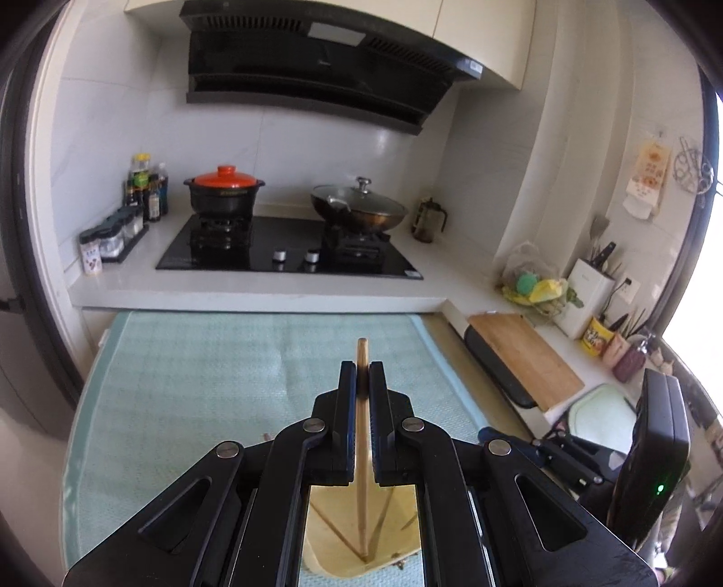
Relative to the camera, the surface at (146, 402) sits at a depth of 34 centimetres.
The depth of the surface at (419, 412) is 49 centimetres.
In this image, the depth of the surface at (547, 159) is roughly 70 centimetres.
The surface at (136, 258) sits 57 centimetres from the camera.
